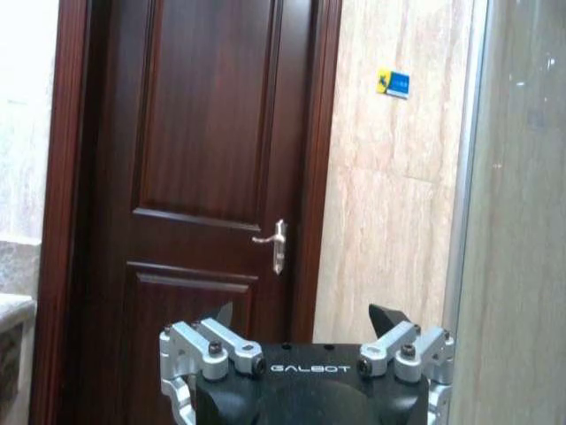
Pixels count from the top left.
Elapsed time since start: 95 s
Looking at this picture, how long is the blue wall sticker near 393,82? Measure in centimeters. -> 12.2 centimeters
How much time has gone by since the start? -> 95 seconds
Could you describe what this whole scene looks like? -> A closed dark reddish-brown wooden door with a silver lever handle stands in a wall of pale, streaked stone-like panels. A small blue and yellow sign is on the wall to its right, with a glassy panel at the far right. A black and silver robot gripper reaches in from the bottom of the view.
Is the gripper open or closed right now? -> It looks open.
